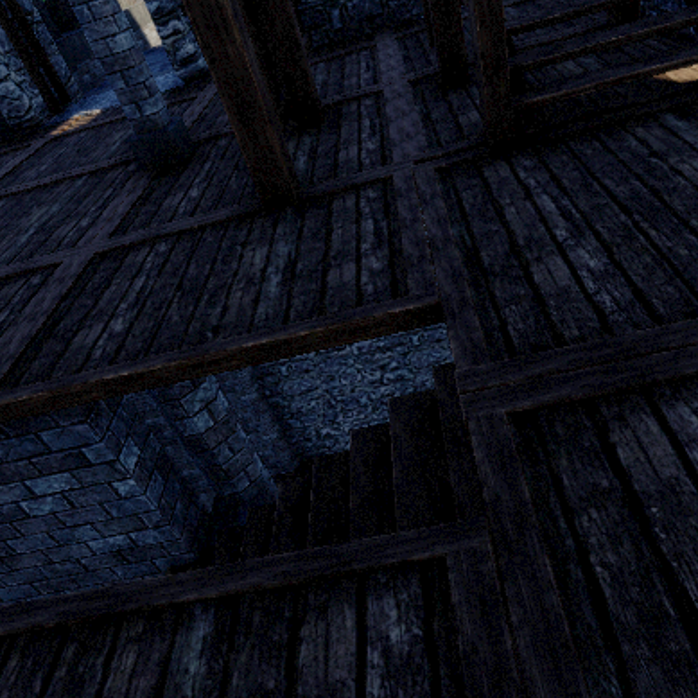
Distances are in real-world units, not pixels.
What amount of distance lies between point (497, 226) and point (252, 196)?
264 cm

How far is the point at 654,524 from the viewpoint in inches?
69.7

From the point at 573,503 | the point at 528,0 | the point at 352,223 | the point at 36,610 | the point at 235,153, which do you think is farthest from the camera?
the point at 528,0

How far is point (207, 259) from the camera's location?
466 cm

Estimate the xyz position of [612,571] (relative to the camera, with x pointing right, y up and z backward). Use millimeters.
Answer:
(839, -705, -1683)

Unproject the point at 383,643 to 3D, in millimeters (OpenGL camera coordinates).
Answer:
(112, -937, -1717)

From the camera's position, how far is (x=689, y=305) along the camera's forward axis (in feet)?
8.55

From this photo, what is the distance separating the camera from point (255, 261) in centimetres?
438

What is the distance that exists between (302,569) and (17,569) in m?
3.95

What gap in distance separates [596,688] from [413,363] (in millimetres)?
13651

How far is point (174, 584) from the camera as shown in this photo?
212 centimetres

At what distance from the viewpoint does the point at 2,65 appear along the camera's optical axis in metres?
11.3

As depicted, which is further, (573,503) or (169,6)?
(169,6)

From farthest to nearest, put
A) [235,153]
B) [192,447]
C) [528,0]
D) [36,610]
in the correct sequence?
1. [528,0]
2. [235,153]
3. [192,447]
4. [36,610]

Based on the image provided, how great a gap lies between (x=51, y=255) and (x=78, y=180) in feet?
8.76

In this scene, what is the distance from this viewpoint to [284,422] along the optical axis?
1627cm

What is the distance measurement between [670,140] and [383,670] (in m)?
4.07

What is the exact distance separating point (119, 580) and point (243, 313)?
110 inches

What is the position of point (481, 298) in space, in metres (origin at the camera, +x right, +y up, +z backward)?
(0.74, 0.26, -3.15)

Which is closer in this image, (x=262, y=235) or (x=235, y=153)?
(x=262, y=235)

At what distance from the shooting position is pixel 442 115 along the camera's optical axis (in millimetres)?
5971

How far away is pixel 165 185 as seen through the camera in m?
6.62

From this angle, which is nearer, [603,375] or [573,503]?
[573,503]
